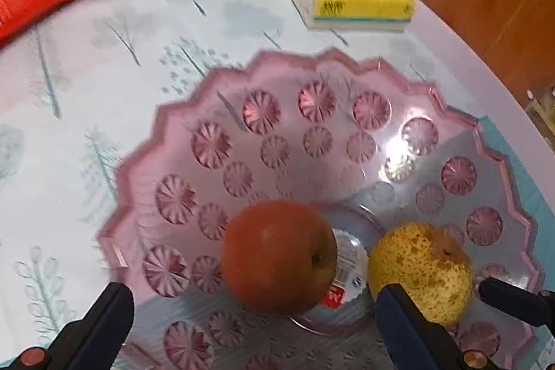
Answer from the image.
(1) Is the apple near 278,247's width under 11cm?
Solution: yes
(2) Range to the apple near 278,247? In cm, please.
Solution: 16.9cm
